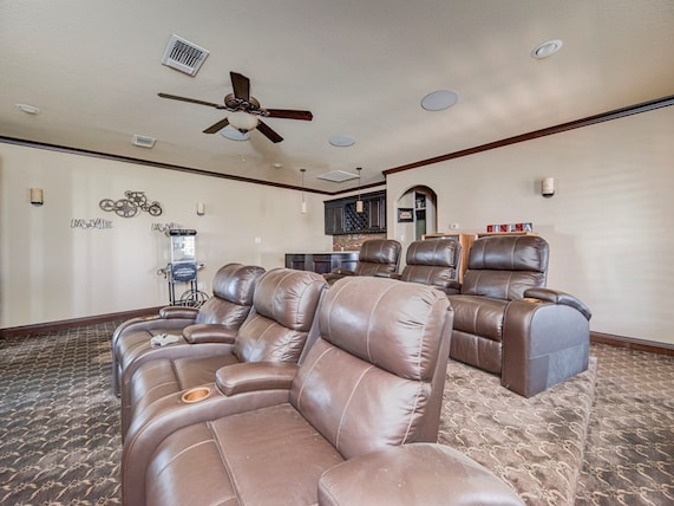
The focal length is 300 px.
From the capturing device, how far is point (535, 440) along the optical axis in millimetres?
1673

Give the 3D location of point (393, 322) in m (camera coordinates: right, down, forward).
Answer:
(0.19, 0.23, 1.02)

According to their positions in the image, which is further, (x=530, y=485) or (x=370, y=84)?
(x=370, y=84)

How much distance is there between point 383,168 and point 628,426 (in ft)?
15.7

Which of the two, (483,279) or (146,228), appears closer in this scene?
(483,279)

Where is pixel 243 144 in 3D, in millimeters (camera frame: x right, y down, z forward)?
(-1350, -1564, 4375)

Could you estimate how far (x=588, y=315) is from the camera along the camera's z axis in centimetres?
242

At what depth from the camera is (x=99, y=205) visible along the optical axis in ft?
15.3

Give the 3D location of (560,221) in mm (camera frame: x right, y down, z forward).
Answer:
(2876, -402, 3835)

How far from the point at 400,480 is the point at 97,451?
195 cm

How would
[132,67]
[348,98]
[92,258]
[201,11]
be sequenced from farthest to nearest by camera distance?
[92,258], [348,98], [132,67], [201,11]

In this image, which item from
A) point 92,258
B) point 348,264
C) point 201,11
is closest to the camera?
point 201,11

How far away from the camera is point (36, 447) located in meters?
1.76

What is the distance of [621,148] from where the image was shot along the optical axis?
3.39 m

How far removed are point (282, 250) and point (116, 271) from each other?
126 inches

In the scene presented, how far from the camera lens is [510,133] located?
4015mm

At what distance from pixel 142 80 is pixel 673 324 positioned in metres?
5.78

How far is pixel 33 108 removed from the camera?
10.5ft

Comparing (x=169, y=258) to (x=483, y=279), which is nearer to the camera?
(x=483, y=279)

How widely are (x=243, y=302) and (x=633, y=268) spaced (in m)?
4.18

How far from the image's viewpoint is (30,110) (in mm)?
3257

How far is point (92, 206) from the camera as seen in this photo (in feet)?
15.2

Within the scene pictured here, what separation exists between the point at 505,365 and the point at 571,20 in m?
2.47
